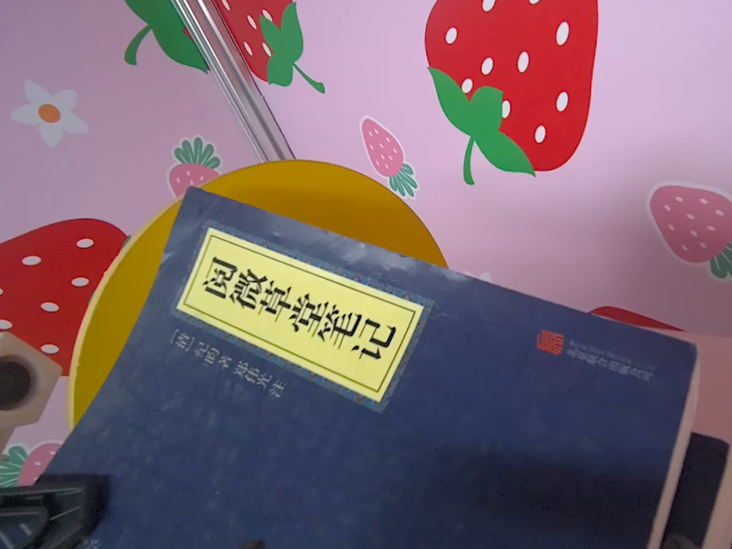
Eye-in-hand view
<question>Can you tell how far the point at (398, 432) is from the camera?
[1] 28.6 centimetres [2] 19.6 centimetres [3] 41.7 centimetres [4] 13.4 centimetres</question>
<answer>4</answer>
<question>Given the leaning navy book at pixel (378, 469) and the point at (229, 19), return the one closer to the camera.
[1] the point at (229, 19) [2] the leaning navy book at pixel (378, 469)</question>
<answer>2</answer>
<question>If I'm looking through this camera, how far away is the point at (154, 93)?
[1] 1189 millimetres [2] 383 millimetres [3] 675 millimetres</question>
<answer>3</answer>
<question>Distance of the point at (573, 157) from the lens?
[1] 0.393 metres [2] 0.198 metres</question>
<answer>1</answer>
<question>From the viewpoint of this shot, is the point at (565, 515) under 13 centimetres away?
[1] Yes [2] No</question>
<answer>1</answer>
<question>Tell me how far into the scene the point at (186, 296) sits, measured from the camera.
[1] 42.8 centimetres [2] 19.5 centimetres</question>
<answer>2</answer>
